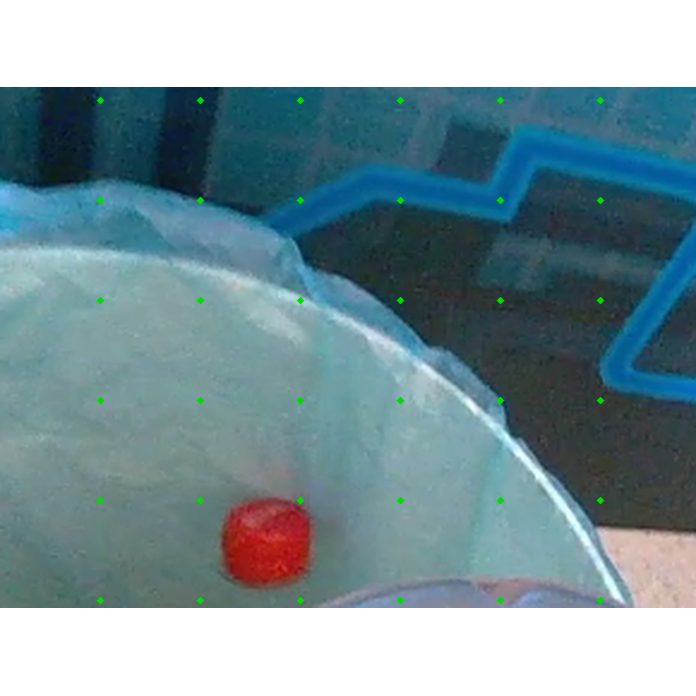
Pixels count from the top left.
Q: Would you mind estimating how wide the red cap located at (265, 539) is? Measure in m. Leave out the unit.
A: 0.030
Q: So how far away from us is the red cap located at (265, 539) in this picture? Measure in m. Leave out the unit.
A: 0.312
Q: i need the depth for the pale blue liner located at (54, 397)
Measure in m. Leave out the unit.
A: 0.286
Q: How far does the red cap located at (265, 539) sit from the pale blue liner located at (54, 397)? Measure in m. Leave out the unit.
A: 0.081
